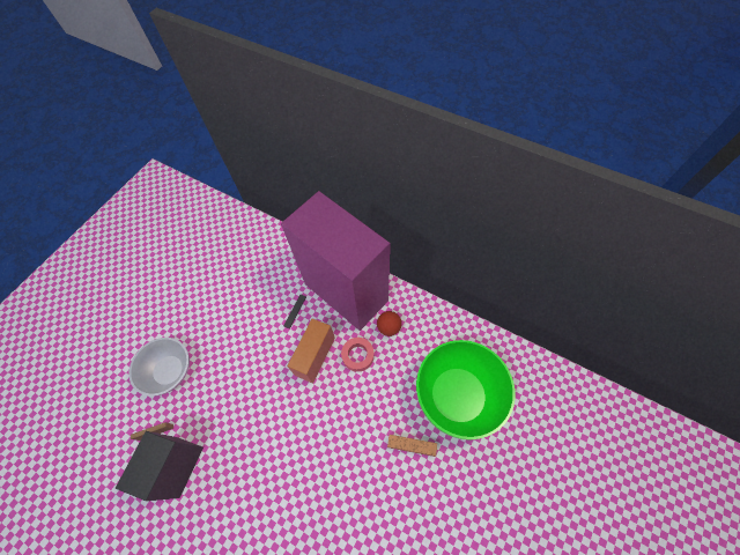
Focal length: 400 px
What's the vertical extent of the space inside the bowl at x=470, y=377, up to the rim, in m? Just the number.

0.059

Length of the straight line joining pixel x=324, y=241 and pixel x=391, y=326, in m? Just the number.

0.197

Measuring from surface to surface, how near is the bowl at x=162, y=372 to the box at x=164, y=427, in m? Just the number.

0.043

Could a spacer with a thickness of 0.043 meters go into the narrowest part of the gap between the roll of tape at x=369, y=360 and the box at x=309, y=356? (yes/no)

no

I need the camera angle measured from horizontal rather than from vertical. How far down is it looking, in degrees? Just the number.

63

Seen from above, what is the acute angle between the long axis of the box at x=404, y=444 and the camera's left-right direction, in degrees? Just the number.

10

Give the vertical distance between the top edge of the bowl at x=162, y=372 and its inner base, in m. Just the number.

0.029

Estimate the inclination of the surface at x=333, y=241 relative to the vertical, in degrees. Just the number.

90

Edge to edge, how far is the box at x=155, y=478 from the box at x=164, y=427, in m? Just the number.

0.016

